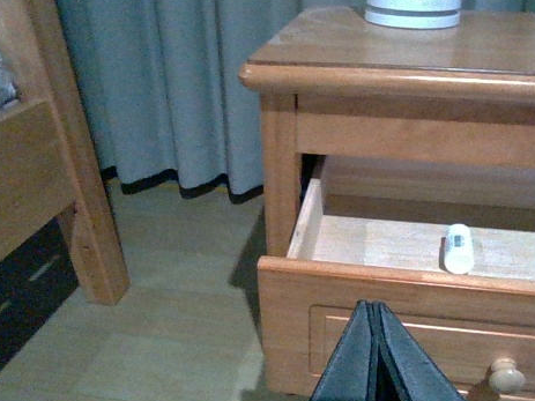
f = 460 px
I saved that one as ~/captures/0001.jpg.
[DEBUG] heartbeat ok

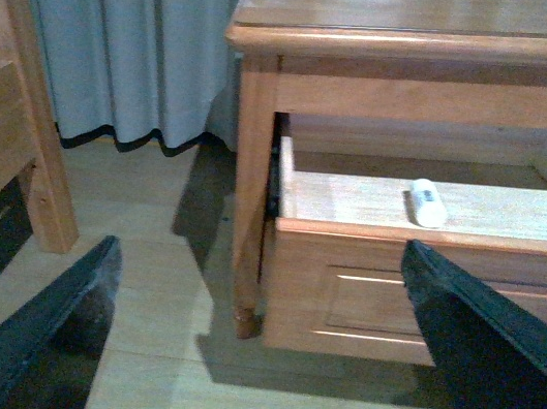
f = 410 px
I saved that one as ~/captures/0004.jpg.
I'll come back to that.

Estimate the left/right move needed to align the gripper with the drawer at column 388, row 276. 12.6 cm to the right
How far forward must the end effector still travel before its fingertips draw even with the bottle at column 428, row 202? approximately 30.4 cm
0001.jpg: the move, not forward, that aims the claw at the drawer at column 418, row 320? 5.9 cm to the right / 16.1 cm down
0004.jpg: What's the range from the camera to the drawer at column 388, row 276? approximately 33.4 cm
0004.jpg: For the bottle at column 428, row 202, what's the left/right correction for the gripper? 22.5 cm to the right
